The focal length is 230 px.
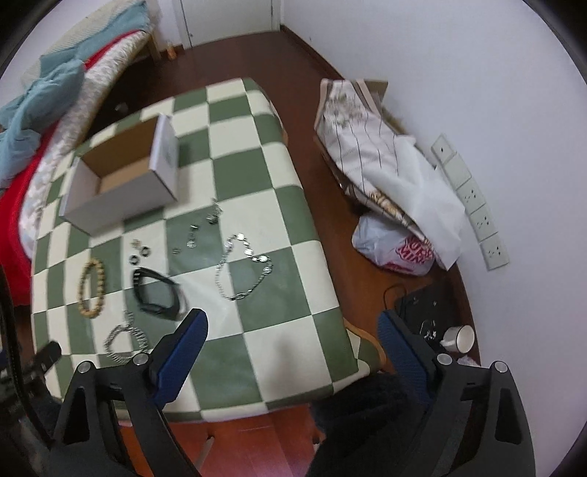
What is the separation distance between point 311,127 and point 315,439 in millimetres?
1220

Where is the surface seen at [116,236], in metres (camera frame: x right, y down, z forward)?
(-0.255, -0.019, 0.255)

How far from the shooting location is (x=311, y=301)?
239mm

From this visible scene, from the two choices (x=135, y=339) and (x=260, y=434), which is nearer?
(x=135, y=339)

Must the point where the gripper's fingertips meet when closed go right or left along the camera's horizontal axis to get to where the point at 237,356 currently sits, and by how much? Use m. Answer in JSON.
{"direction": "left", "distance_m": 0.059}

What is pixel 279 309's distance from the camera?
23.6cm

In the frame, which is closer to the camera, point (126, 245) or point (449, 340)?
point (126, 245)

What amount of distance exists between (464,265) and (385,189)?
0.401 meters

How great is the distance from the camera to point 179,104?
13.68 inches

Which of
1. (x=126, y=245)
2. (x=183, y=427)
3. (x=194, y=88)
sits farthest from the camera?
(x=194, y=88)

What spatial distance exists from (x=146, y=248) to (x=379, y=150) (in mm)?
631

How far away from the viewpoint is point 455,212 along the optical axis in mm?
469

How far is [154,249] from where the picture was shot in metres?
0.251

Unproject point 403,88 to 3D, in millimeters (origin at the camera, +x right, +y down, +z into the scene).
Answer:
(414, -595, 604)

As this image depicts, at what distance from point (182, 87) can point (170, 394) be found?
5.266 feet

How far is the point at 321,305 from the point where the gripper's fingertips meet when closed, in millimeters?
116

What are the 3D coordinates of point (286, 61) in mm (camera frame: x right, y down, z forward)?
(-37, -1293, 1156)

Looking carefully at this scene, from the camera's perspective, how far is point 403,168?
52.1cm

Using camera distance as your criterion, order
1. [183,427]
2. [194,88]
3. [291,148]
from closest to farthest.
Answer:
[183,427]
[291,148]
[194,88]

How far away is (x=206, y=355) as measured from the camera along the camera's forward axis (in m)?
0.215

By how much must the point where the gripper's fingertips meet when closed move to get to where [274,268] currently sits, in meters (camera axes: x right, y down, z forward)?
(-0.021, -0.015, 0.120)

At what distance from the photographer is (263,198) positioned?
0.910ft

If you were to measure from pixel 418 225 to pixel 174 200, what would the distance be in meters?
0.516

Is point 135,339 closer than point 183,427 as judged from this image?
Yes

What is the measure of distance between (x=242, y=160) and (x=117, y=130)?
33.8 centimetres

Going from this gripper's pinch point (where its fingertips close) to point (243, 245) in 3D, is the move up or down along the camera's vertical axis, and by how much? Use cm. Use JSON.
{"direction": "up", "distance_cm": 4.1}

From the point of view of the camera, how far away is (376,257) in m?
0.650
